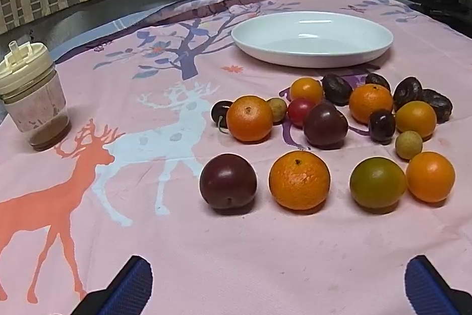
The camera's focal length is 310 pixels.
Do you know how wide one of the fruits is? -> 3.8cm
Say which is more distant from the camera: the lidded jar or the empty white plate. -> The empty white plate
